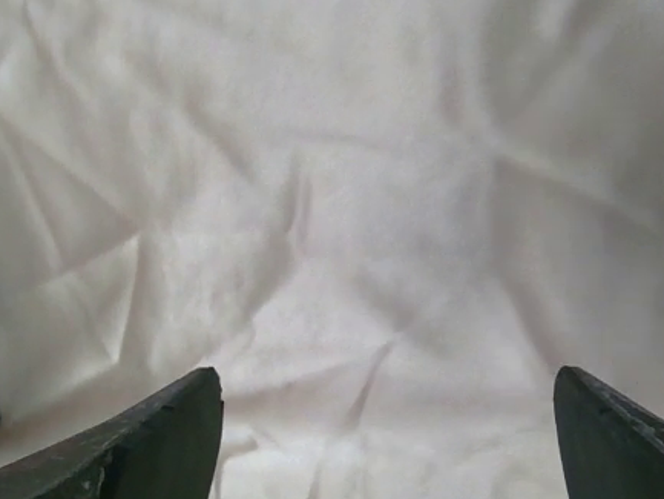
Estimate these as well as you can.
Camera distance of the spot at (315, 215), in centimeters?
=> It's about 19.7 centimeters away.
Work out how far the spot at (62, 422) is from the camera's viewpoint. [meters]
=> The spot at (62, 422) sits about 0.291 meters away.
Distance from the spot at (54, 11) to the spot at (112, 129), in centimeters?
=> Estimated: 3.9 centimeters.
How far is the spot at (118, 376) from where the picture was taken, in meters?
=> It's 0.263 meters away.
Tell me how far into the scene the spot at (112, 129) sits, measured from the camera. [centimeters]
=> Close to 22.5 centimeters.
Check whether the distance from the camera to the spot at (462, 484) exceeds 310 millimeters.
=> No
